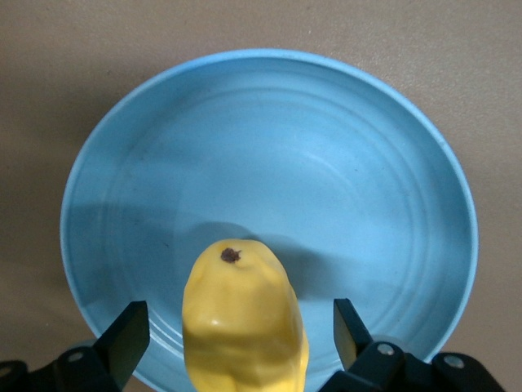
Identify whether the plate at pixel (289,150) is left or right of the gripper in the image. Right.
